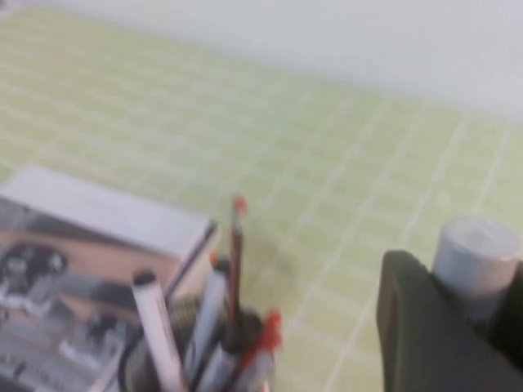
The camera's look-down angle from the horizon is 46 degrees.
